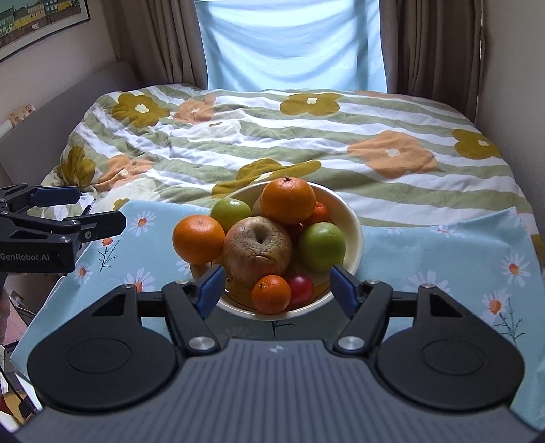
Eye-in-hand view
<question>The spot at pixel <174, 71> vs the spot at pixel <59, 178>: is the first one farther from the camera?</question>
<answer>Yes</answer>
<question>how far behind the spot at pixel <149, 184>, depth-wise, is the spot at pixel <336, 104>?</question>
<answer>~0.194 m</answer>
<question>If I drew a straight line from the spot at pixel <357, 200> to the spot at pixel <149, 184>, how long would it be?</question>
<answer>~0.666 m</answer>
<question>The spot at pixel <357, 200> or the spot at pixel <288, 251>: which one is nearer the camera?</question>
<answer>The spot at pixel <288, 251></answer>
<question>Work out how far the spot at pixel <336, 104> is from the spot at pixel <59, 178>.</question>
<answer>~1.349 m</answer>
